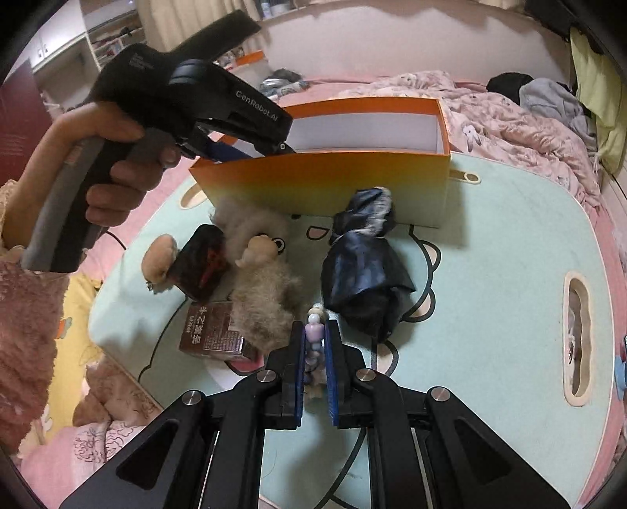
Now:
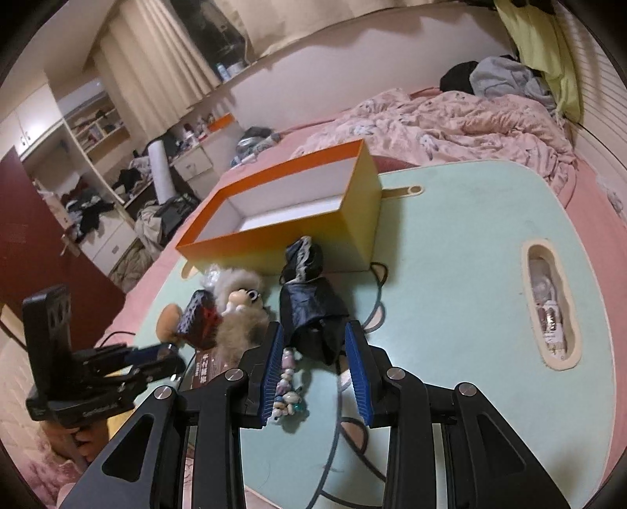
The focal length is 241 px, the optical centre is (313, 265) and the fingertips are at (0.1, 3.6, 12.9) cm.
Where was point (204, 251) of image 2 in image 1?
[224, 178]
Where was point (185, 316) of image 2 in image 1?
[183, 255]
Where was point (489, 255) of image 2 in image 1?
[540, 272]
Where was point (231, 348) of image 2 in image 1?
[252, 311]
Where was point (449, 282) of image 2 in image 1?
[503, 288]
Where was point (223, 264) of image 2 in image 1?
[243, 198]
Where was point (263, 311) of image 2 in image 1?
[288, 266]
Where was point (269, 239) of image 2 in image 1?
[316, 175]
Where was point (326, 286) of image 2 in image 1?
[391, 250]
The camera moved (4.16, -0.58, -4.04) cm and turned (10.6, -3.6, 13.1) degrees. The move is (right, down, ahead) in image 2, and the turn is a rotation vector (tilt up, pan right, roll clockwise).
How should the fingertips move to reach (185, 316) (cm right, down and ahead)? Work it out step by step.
In image 1: (183, 255)
Lens distortion: too large to triangulate
Depth by eye: about 22.0 cm
Right of the camera: about -13.2 cm
Down from the camera: about 5.3 cm
Offset = (right, down, depth) - fingertips = (-13.2, 5.3, 22.0) - (0.1, 3.6, 12.9) = (-13.3, 1.7, 9.1) cm
Would closing now pinch that exact spot? no
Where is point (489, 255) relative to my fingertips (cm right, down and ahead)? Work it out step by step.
In image 1: (540, 272)
Lens distortion: too large to triangulate
Depth by eye: about 15.4 cm
Right of the camera: about 13.9 cm
Down from the camera: about -0.8 cm
Offset = (right, down, depth) - fingertips = (13.9, -0.8, 15.4) - (0.1, 3.6, 12.9) = (13.8, -4.4, 2.5) cm
Would closing now pinch that exact spot? no
